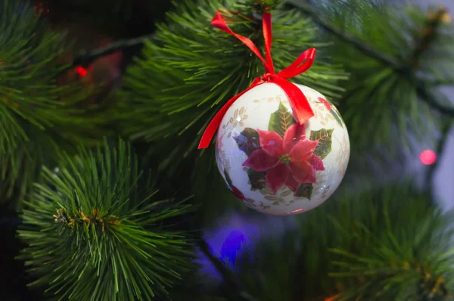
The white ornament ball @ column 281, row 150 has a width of 0.07 metres.
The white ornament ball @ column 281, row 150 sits 0.33 metres from the camera.
